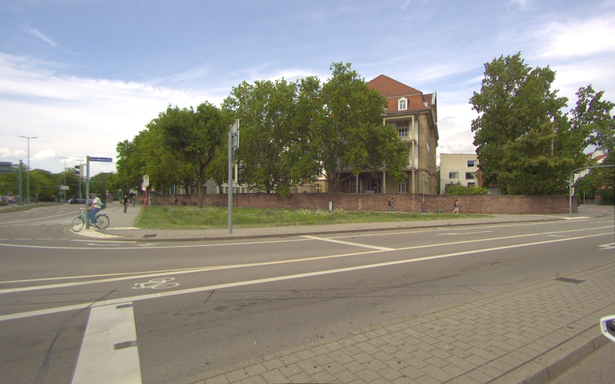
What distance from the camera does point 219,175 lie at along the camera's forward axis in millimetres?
55849

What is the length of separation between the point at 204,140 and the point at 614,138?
45136 mm

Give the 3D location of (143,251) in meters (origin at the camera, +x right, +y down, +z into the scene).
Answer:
(-5.11, 1.69, 9.65)

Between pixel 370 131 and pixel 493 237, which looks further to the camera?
pixel 370 131

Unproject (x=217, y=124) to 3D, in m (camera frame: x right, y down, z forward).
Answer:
(-9.32, -6.77, 31.97)

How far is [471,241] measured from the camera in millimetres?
11880

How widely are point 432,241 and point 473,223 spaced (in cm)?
1216

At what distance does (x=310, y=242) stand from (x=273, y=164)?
3507cm

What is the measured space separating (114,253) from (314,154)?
35874mm

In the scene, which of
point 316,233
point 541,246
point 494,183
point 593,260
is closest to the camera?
point 593,260

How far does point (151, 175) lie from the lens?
56344 mm

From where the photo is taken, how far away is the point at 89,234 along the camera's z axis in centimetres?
1341

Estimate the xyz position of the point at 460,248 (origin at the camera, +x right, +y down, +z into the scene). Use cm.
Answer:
(477, 165, 997)

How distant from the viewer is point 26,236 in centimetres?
1235

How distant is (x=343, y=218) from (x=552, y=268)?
15.3 metres

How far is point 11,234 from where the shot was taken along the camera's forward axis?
12624 millimetres

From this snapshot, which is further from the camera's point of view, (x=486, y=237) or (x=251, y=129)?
(x=251, y=129)

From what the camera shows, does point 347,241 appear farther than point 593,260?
Yes

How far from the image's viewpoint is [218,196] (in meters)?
54.3

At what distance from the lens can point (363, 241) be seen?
39.7 feet

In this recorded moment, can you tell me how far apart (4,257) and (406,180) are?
164 ft

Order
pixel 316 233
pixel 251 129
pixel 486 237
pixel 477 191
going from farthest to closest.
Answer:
pixel 251 129, pixel 477 191, pixel 316 233, pixel 486 237

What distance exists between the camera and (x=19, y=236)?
12.3 metres
